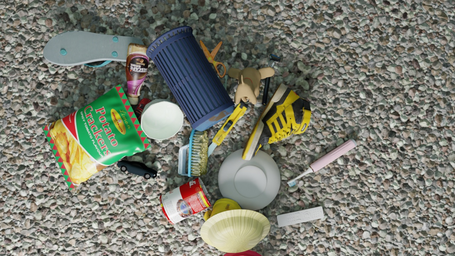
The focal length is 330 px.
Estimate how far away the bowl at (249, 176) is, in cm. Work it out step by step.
Edge pixels: (217, 179), (280, 179)
Actual size across the view: about 17.3 cm
Size in pixels = 280 - 217 = 63 px
Distance = focal length * actual size / size in pixels = 330 * 17.3 / 63 = 90.6 cm
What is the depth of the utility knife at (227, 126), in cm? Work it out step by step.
Edge pixels: (245, 103), (207, 154)
Actual size across the view: about 18.0 cm
Size in pixels = sqrt((245 - 207)^2 + (154 - 103)^2) = 64 px
Distance = focal length * actual size / size in pixels = 330 * 18.0 / 64 = 92.8 cm
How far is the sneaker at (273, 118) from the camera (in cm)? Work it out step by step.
Edge pixels: (289, 88), (246, 160)
Actual size across the view: about 22.7 cm
Size in pixels = sqrt((289 - 246)^2 + (160 - 88)^2) = 84 px
Distance = focal length * actual size / size in pixels = 330 * 22.7 / 84 = 89.2 cm
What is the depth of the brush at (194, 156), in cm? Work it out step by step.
Edge pixels: (194, 129), (192, 176)
Actual size across the view: about 13.0 cm
Size in pixels = sqrt((194 - 192)^2 + (176 - 129)^2) = 47 px
Distance = focal length * actual size / size in pixels = 330 * 13.0 / 47 = 91.3 cm
